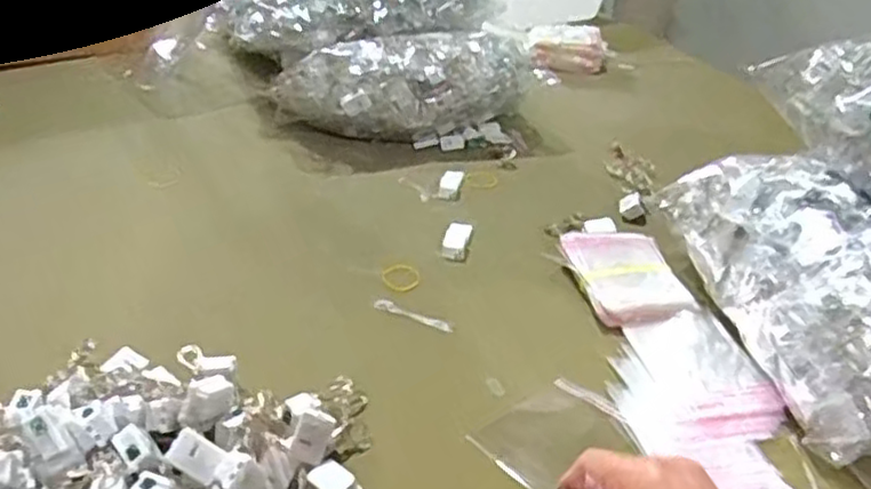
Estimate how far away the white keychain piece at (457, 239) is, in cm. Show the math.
Opposite edges: (461, 223), (451, 260)
Real size ≈ 3.4 cm
Size in the image = √((461 - 451)² + (260 - 223)²) = 38 px
Focal length ≈ 760 px
Distance from the camera = focal length × real size / size in the image = 760 × 3.4 / 38 = 68.0 cm
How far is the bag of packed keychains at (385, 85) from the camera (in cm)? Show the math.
Opposite edges: (270, 97), (534, 73)
Real size ≈ 29.0 cm
Size in the image = √((534 - 270)² + (97 - 73)²) = 265 px
Distance from the camera = focal length × real size / size in the image = 760 × 29.0 / 265 = 83.2 cm
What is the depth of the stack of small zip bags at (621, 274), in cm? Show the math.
Opposite edges: (560, 237), (699, 308)
Real size ≈ 12.5 cm
Size in the image = √((699 - 560)² + (308 - 237)²) = 156 px
Distance from the camera = focal length × real size / size in the image = 760 × 12.5 / 156 = 60.9 cm
